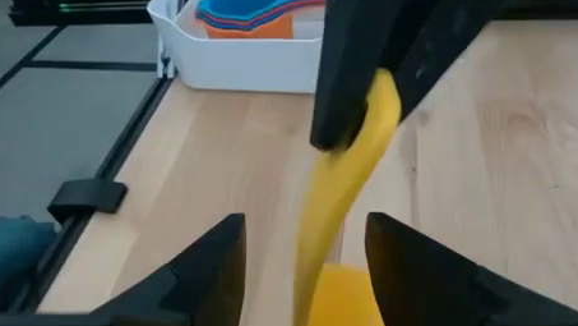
**Question:** In this picture, how far from the camera is point column 430, row 193?
**Answer:** It's 10.9 inches away.

**Question:** Do you think point column 5, row 173 or point column 505, row 58 is closer to the camera?
**Answer:** It's point column 505, row 58.

**Question:** Not the pixel distance, the real one: how far is point column 505, row 58 from point column 5, row 173?
**Answer:** I'd say 71.0 inches.

**Question:** If you stretched a string from point column 198, row 317 straight to point column 115, row 46, how long would it be?
**Answer:** It comes to 95.3 inches.

**Question:** Which one is closer up, point column 157, row 225 or point column 198, row 317?
**Answer:** Going with point column 198, row 317.

**Question:** Depth of point column 115, row 46 minus depth of point column 156, row 302?
**Answer:** Close to 83.9 inches.

**Question:** Let me check the distance from point column 156, row 302 to point column 430, row 193.
**Answer:** Looks like 9.6 inches.

